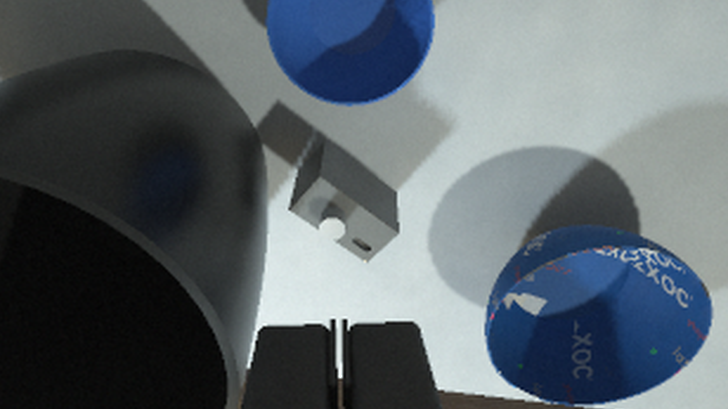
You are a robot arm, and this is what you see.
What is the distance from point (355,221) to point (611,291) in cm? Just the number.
21.0

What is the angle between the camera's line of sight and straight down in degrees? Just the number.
32

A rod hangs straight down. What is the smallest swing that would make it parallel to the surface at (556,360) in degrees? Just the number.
25

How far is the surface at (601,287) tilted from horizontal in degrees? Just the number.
0

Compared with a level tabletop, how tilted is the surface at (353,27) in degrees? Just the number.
0

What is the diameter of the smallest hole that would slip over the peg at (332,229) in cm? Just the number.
1.5

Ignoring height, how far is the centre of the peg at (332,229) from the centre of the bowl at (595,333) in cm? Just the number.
18.2

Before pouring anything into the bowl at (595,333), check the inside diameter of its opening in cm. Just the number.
13.3

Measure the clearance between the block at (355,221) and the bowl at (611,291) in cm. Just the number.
7.4

